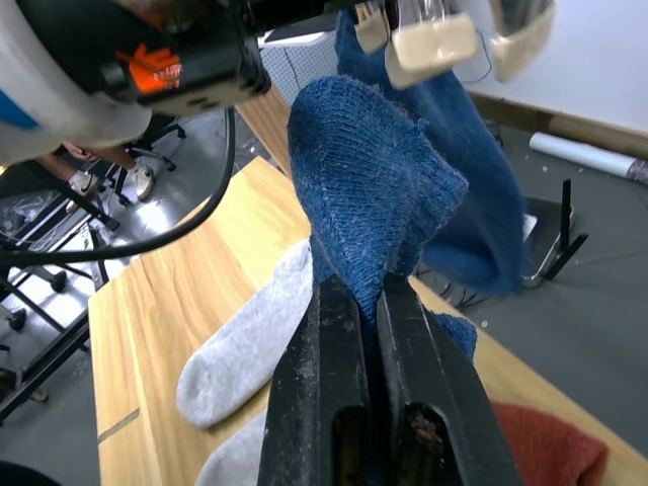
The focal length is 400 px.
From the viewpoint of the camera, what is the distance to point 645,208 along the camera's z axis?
0.879 m

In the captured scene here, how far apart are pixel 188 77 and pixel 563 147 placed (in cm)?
116.6

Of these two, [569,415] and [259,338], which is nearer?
[569,415]

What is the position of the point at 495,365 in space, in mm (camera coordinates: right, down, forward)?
(101, 73, 230)

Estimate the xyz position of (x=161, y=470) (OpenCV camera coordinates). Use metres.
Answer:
(-0.125, 0.178, 0.301)

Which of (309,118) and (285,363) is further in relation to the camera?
(309,118)

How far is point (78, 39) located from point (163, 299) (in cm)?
39.0

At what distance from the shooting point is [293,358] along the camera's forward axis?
0.224 ft

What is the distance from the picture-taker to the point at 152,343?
0.404m

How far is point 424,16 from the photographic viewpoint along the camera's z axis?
4.28 inches

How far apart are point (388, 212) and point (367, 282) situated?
0.064 ft

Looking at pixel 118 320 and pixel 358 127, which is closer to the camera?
pixel 358 127

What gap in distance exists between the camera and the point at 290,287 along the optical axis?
0.349 meters

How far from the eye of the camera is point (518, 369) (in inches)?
8.76

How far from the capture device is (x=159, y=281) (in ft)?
1.553

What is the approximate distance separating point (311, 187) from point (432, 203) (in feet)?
0.110

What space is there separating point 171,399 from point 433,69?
340 millimetres

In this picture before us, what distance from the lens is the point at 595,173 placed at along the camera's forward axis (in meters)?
0.984

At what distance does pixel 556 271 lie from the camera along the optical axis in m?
0.849

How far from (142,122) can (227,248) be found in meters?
0.333

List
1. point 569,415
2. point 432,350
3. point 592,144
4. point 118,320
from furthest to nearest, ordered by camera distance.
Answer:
point 592,144 > point 118,320 > point 569,415 > point 432,350

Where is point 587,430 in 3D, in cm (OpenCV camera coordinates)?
(12.7, 9.2, 18.7)

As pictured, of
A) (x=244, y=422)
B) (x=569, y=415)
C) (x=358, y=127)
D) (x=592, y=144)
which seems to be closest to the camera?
(x=358, y=127)
